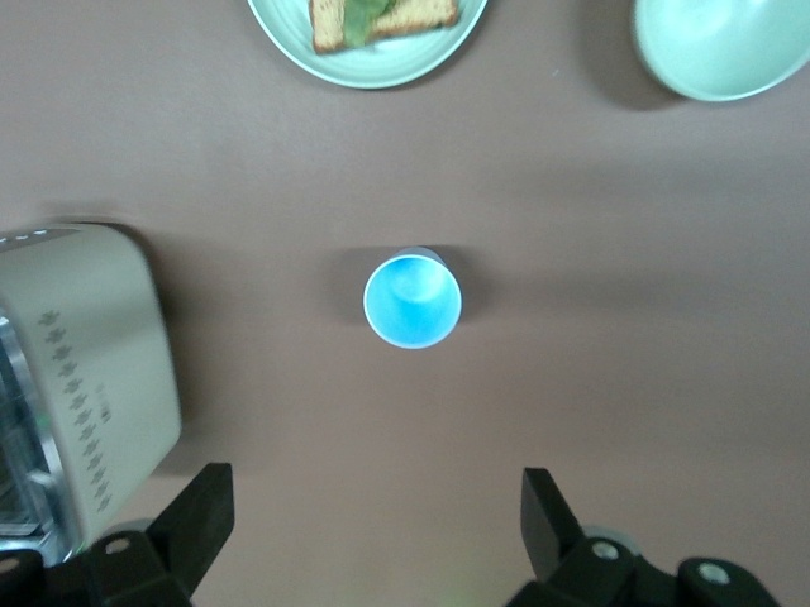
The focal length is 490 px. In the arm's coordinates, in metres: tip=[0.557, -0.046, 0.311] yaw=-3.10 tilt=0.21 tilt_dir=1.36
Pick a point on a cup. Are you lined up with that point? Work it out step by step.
Cup: pixel (411, 297)
Where the gripper would land: (415, 279)
Error right in the picture: about -0.004 m
Error up in the picture: about -0.018 m
Picture right, in the arm's axes = (cos(yaw), sin(yaw)) = (cos(-3.10), sin(-3.10)) = (-0.999, -0.042)
Picture up, in the arm's axes = (-sin(yaw), cos(yaw)) = (0.042, -0.999)
Move = error right * picture right + error up * picture up = -0.004 * (-0.999, -0.042) + (-0.018) * (0.042, -0.999) = (0.003, 0.018) m
Target = tip + move = (0.557, -0.046) + (0.003, 0.018) = (0.560, -0.028) m
Distance to move = sqrt(0.003^2 + 0.018^2) = 0.018 m
Lined up (within 0.02 m)? 0.018 < 0.02, so yes
